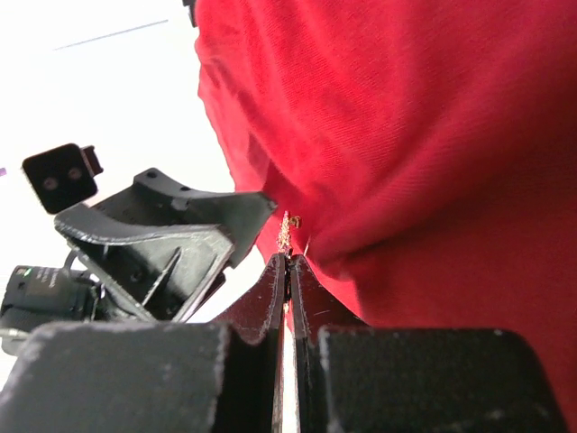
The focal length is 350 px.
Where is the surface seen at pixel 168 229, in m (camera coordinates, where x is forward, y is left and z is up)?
(0.197, 0.070, -0.006)

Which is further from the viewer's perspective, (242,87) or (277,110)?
(242,87)

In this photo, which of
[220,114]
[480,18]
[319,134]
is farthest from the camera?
[220,114]

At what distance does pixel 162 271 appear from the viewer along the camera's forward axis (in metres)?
0.21

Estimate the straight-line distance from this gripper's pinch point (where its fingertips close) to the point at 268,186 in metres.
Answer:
0.09

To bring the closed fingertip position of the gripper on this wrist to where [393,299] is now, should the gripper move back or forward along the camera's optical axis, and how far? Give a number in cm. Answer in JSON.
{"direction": "back", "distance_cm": 3.6}

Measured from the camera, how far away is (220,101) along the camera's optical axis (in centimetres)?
34.6

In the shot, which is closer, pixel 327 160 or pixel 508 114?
pixel 508 114

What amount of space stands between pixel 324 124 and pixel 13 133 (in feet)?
2.36

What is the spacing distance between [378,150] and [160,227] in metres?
0.15

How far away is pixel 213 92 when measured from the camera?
0.35m

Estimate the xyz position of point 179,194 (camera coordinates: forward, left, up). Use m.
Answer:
(0.253, 0.081, 0.018)

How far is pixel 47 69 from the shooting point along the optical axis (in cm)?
60.7

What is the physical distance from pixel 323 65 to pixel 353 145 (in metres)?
0.02

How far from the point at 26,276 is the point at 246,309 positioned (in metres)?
0.26

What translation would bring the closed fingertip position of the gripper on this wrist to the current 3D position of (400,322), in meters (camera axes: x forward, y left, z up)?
(-0.035, -0.037, -0.017)

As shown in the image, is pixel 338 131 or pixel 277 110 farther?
pixel 277 110

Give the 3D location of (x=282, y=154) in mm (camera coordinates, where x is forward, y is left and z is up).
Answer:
(182, 5, 33)

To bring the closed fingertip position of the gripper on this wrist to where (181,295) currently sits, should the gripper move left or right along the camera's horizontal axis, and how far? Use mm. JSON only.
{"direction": "left", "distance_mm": 66}

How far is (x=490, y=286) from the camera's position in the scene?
2.73 inches

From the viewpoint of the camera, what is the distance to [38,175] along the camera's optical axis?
234 millimetres

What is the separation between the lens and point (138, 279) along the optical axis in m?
0.22

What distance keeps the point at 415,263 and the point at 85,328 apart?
0.08 meters

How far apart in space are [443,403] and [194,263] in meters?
0.18

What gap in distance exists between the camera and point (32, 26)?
48.2 cm

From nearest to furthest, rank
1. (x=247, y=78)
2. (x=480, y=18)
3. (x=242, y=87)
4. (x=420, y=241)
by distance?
(x=480, y=18), (x=420, y=241), (x=247, y=78), (x=242, y=87)

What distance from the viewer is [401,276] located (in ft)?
0.34
